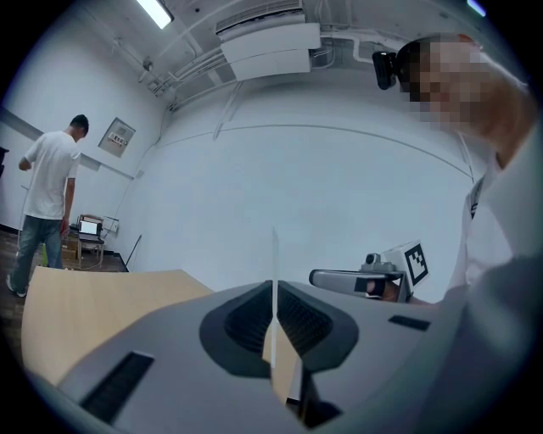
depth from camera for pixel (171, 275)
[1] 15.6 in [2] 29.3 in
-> 2
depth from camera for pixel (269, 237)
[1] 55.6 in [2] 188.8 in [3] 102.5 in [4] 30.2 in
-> 4
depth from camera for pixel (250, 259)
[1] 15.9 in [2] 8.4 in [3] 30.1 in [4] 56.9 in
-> 3
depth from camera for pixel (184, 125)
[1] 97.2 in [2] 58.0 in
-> 2
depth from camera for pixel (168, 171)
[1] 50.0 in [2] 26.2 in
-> 1
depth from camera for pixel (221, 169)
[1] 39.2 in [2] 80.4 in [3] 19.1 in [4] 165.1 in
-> 1
